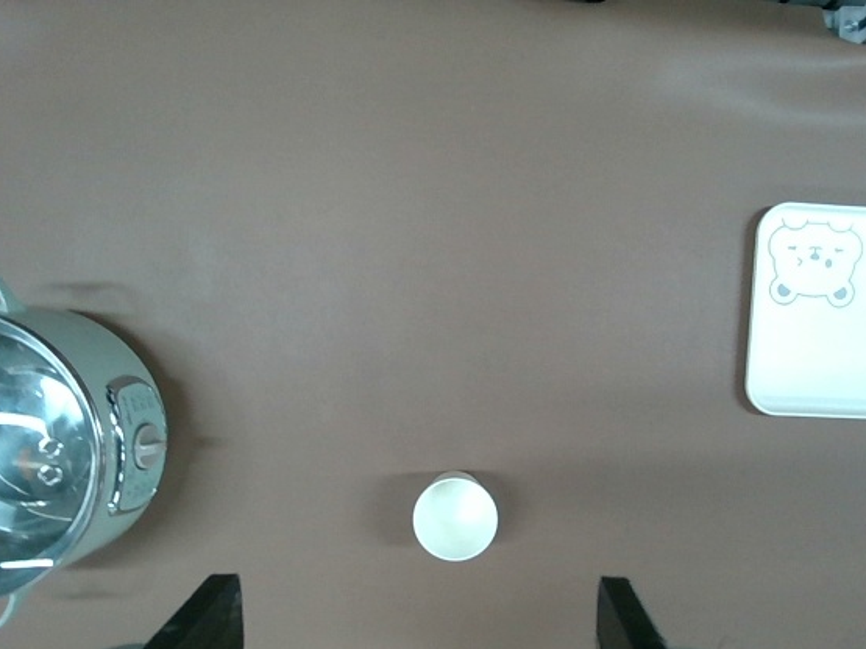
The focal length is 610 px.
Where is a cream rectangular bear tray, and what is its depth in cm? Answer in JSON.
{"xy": [849, 342], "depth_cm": 64.2}
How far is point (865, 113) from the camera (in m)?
0.631
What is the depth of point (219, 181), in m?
0.609
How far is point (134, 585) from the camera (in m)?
0.629
